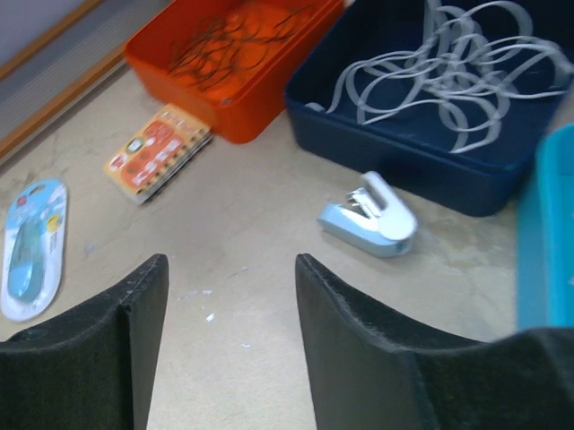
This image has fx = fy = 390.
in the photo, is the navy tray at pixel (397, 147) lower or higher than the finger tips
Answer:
Higher
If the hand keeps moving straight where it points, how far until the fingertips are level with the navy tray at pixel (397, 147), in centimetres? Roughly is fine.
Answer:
13 centimetres
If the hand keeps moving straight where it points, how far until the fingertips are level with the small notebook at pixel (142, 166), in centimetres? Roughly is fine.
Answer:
21 centimetres
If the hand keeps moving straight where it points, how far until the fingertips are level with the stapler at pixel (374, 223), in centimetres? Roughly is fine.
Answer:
9 centimetres
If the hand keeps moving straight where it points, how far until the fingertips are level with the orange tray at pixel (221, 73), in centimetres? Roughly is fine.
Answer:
33 centimetres
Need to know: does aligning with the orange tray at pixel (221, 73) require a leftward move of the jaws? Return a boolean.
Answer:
True
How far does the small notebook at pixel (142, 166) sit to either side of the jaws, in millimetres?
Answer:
Left by 94 millimetres
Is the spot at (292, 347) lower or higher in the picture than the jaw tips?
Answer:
Lower
